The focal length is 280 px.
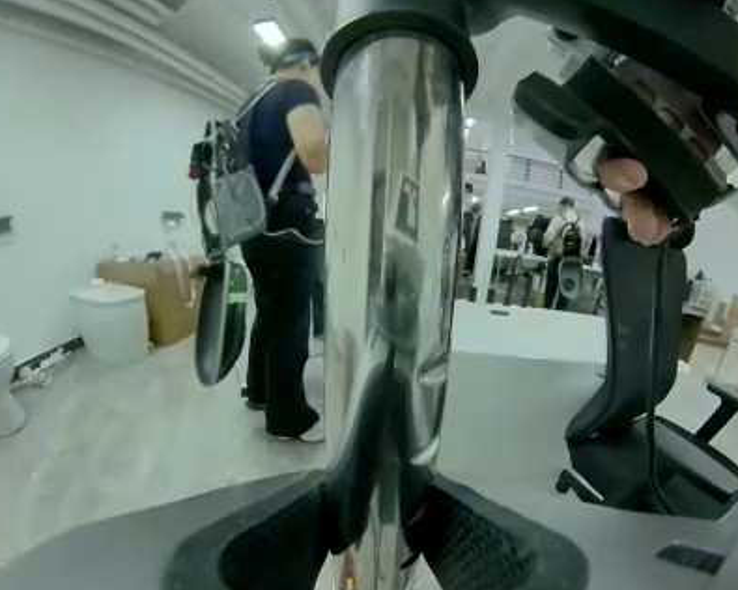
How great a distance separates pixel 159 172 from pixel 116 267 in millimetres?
1163

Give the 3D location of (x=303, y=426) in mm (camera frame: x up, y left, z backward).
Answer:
(-567, 287, -1120)

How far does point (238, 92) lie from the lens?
9.159 ft

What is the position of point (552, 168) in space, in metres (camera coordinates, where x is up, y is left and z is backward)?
(2.100, -2.897, -3.959)

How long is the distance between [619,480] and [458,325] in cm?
72.9

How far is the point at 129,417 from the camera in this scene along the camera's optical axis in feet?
3.479

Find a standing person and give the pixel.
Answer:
(273, 215)

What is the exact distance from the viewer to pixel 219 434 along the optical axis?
3.520ft

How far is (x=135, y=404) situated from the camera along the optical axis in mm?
1162

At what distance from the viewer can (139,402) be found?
1186 mm

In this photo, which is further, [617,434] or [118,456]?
[118,456]

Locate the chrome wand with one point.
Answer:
(385, 232)

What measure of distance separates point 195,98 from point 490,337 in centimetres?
377.9

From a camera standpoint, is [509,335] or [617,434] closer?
[617,434]

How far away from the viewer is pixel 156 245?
7.971ft

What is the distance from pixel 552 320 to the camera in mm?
1256

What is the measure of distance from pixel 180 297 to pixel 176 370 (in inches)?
26.16

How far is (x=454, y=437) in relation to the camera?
2.946 ft

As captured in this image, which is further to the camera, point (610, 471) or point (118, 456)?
point (118, 456)
